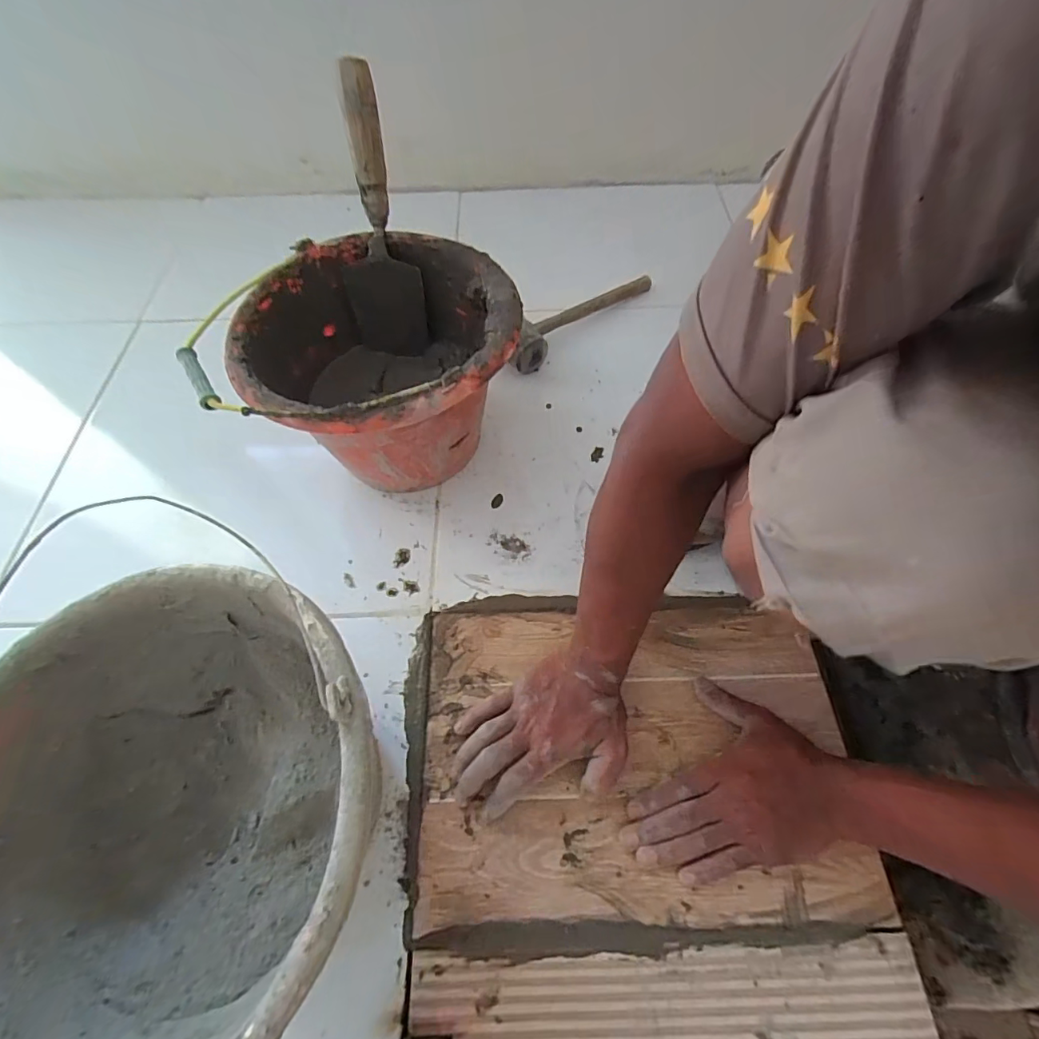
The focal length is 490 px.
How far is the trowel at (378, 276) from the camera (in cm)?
54.4
